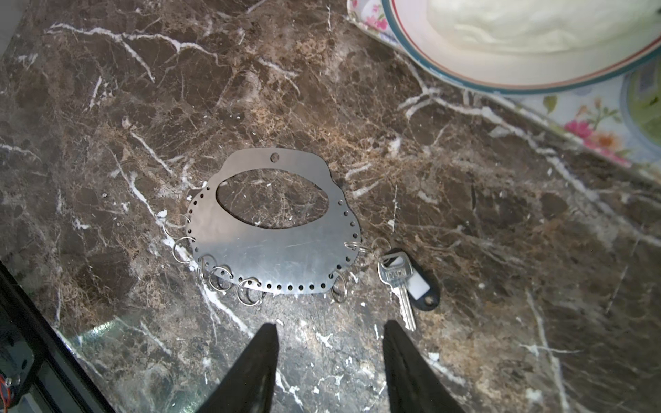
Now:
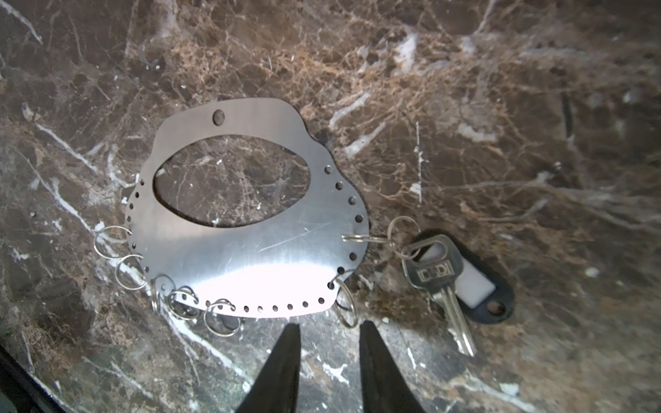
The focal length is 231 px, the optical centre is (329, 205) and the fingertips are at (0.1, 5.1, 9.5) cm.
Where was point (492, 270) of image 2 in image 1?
[429, 278]
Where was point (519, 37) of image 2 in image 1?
[453, 152]
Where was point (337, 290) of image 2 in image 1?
[334, 280]
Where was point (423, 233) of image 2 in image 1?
[392, 250]
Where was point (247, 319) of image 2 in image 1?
[267, 294]
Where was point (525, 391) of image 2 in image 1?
[442, 358]
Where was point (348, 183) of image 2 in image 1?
[351, 213]
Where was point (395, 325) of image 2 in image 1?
[369, 308]
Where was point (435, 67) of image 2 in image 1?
[409, 158]
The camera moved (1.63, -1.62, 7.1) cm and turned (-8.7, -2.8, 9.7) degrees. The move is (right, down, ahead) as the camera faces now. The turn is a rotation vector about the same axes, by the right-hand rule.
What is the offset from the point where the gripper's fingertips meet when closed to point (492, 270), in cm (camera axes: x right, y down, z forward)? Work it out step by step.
Same point in image 1: (429, 278)
Lens distortion: small, but non-square pixels can throw off triangulation
Depth by eye ≈ 10.2 cm
Right of the camera ≈ 7.2 cm
Down from the camera ≈ 2.7 cm
From the fingertips = (right, down, depth) - fingertips = (7.2, 2.7, 10.2) - (0.1, 5.1, 9.5) = (7.1, -2.4, 0.7) cm
Between the fingers? no
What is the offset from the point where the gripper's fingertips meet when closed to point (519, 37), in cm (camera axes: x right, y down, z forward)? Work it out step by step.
Same point in image 1: (453, 152)
Lens distortion: small
With the camera's turn undone = (453, 152) rotated by (8.7, 2.8, -9.7) degrees = (461, 88)
Parallax in x = 461 - 519 = -58 px
Pixels from centre = 461 - 329 = 132 px
Depth = (focal length × move right - pixels from centre × move ahead) / parallax = (231 × 1.63 - 132 × 7.1) / (-58) = (376.53 - 937.2) / (-58) = -560.67 / (-58) = 9.7 cm
Right of the camera ≈ 8.0 cm
Down from the camera ≈ -6.6 cm
From the fingertips = (right, down, depth) - fingertips = (8.0, -6.6, 9.7) - (0.1, 5.1, 9.5) = (7.9, -11.7, 0.2) cm
Between the fingers? no
